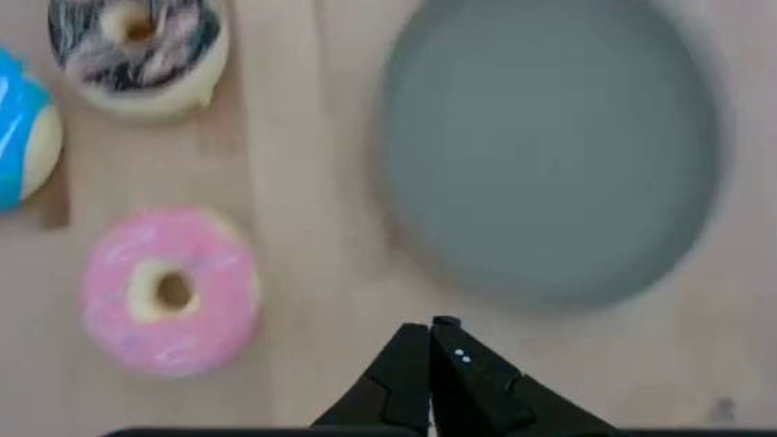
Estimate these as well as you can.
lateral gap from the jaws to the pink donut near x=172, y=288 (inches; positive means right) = -4.5
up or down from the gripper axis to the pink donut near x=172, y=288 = down
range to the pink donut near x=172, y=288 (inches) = 8.9
